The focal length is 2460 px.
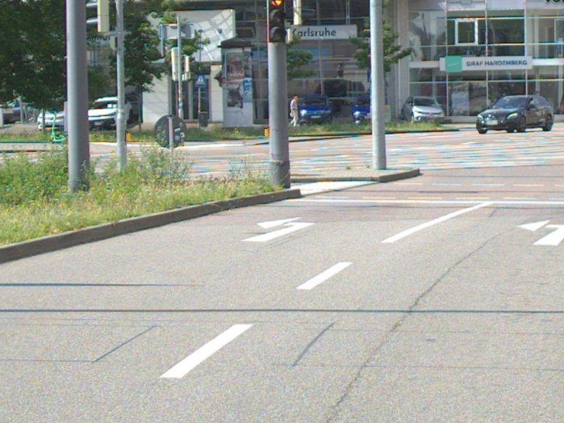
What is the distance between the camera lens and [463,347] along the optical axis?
14.6m

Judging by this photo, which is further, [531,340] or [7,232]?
[7,232]

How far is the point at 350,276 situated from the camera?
64.5 feet

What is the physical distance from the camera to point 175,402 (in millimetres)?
12121

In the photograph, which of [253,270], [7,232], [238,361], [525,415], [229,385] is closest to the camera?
[525,415]

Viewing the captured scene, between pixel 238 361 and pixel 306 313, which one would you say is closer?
pixel 238 361

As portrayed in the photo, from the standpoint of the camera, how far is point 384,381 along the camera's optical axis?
13.0m

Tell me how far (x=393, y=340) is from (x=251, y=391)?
261 cm

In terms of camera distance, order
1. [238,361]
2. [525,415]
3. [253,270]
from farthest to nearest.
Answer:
1. [253,270]
2. [238,361]
3. [525,415]

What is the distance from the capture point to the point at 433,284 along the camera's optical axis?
1919cm

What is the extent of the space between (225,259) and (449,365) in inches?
333

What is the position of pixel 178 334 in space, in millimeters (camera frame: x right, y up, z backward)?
(-641, -755, -15269)

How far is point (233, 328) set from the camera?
15.7 meters

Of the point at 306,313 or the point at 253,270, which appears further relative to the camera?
the point at 253,270

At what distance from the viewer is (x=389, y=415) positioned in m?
11.7

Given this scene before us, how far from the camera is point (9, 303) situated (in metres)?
17.2

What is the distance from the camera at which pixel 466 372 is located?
43.7 feet

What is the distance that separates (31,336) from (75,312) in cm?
158

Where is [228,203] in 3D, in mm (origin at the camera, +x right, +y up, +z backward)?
(-662, 95, -30730)

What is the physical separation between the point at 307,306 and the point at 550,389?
15.7 ft

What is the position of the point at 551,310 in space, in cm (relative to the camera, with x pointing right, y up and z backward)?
(189, -69, -1720)

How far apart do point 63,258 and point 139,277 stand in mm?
2528

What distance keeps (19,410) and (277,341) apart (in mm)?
3370
